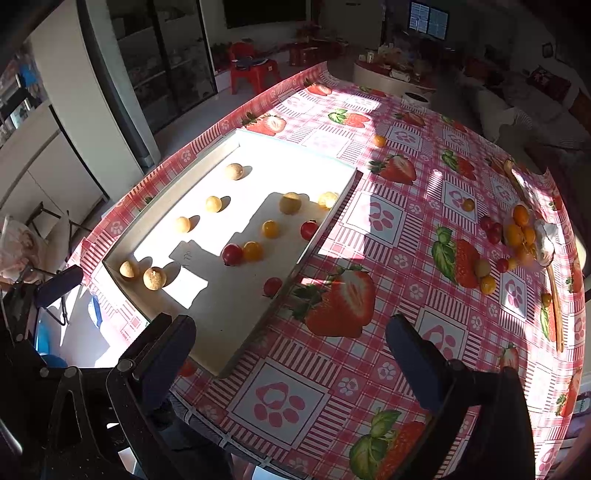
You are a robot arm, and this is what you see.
Distance, the strawberry-print tablecloth @ column 388, row 214 to point column 402, row 202? No need to be exact.
=> 0.04 m.
Depth estimate for the strawberry-print tablecloth @ column 388, row 214, please.
A. 0.13 m B. 0.19 m C. 0.09 m D. 0.27 m
=> D.
Range to point column 415, row 167?
A. 0.46 m B. 0.33 m
=> B.
Which is closest to the camera between point column 226, row 212 and point column 445, row 110?
A. point column 445, row 110 B. point column 226, row 212
=> B.
So how far away from us is point column 402, row 202 in this picture?
A. 0.54 m B. 0.29 m C. 0.15 m
=> B.
